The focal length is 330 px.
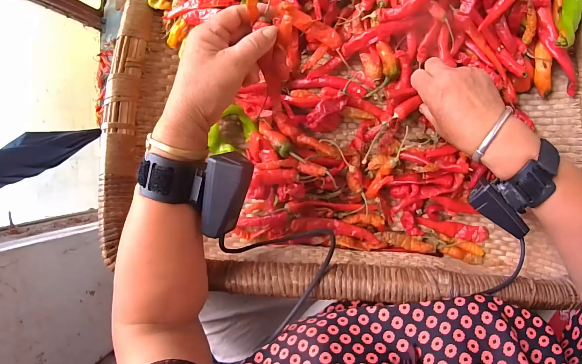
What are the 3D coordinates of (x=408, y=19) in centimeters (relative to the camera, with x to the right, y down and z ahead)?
(12.8, -18.0, 31.6)

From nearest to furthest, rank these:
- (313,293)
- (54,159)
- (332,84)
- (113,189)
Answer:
(313,293)
(113,189)
(332,84)
(54,159)

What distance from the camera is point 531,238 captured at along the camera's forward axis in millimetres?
316

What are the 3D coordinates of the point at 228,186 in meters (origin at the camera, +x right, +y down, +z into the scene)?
(-0.048, 0.003, 0.251)

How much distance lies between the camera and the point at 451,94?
0.264 m

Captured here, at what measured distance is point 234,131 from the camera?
1.346 feet

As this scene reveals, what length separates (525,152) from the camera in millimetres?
224

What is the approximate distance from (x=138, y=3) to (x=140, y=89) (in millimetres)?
121

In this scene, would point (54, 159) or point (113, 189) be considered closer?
point (113, 189)

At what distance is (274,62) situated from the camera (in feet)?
0.879

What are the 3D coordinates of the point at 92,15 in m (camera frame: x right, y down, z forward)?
(-0.646, -0.550, 0.832)

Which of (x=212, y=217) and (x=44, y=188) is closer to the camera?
(x=212, y=217)

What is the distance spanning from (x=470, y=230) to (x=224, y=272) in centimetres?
29.4

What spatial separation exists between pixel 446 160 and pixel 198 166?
0.877 feet

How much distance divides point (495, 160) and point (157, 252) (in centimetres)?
29.3

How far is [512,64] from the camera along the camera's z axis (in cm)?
29.3

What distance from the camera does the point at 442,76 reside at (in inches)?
10.71

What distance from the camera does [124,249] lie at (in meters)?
0.250

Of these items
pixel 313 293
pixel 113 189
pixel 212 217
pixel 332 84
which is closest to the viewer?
pixel 212 217

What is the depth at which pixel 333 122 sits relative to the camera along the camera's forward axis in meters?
0.379

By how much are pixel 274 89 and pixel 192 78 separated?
87mm

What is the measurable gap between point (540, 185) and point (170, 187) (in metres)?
0.306
